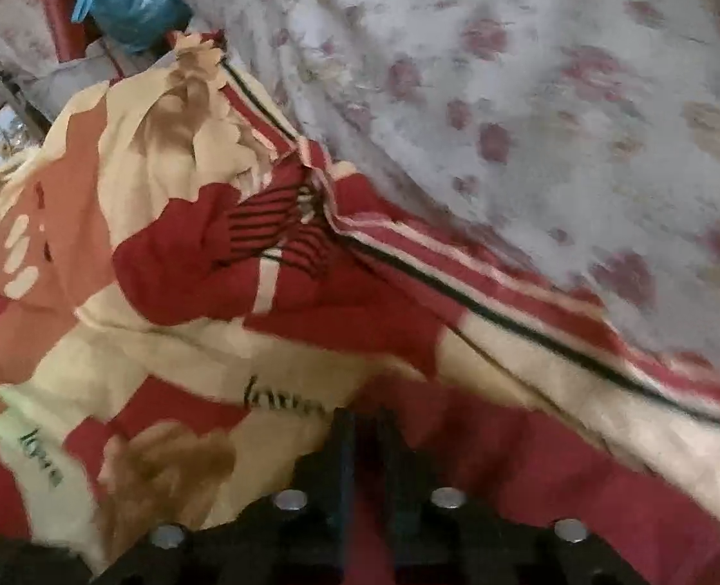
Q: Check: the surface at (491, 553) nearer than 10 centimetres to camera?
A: yes
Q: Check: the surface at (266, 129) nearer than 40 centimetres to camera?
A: yes
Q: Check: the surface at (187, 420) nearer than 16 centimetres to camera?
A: no
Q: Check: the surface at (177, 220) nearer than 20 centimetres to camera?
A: no
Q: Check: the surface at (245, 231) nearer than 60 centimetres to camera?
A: yes
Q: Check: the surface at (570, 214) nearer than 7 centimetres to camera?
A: no
